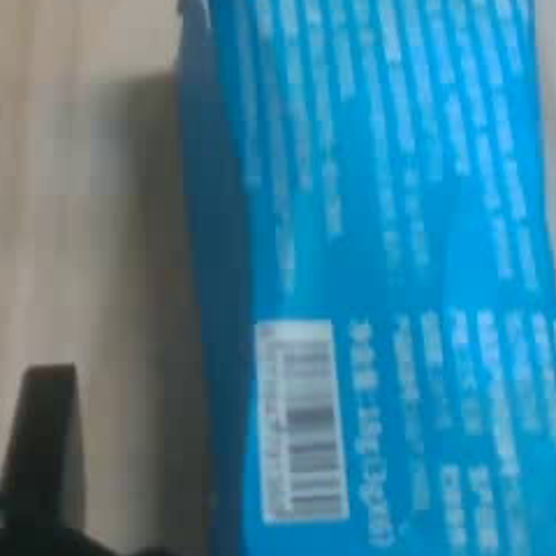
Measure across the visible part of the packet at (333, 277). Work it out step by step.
True span ≈ 5.8 cm
Endpoints: (197, 288), (553, 260)
Span in the image = √((553 - 197)² + (288 - 260)²) = 357 px
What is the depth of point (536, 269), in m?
0.20
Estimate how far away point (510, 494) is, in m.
0.18
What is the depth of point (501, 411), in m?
0.19
